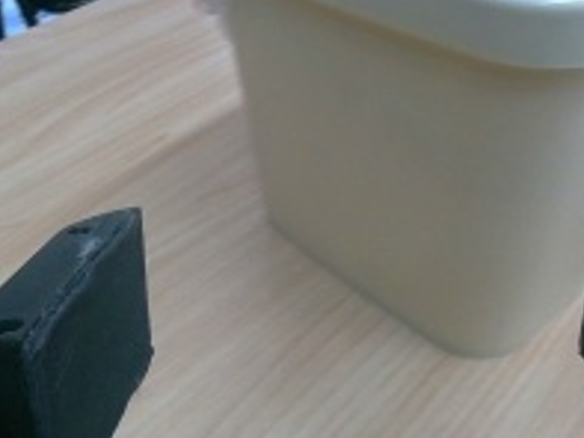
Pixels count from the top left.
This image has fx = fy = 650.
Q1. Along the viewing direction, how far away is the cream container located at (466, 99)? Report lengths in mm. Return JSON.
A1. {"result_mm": 172}

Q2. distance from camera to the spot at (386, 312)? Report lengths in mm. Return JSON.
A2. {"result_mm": 264}

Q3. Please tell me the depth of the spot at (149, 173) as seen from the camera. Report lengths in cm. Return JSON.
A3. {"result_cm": 34.2}

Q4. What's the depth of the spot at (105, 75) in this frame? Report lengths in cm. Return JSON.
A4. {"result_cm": 42.2}

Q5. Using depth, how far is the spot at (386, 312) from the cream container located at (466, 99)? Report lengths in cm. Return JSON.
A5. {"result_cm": 11.6}

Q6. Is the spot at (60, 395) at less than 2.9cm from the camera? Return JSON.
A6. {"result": false}

